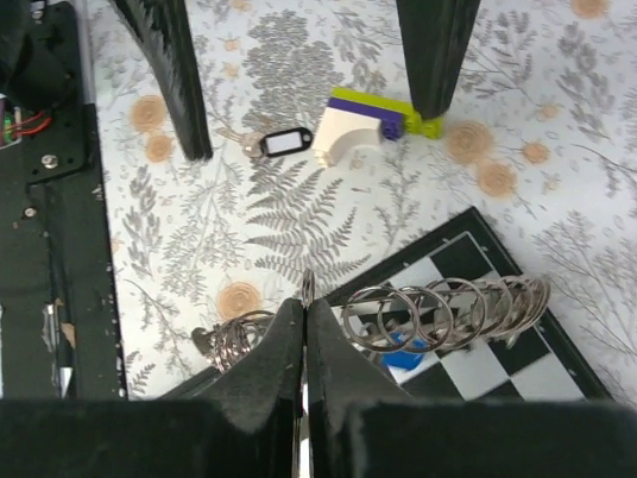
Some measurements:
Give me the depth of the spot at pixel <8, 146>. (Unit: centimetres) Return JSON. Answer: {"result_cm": 52.6}
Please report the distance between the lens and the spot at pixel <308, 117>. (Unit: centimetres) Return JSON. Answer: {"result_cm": 47.1}
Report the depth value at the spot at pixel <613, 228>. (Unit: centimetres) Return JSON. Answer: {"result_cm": 39.9}
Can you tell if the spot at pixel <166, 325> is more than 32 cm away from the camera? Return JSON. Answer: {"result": true}
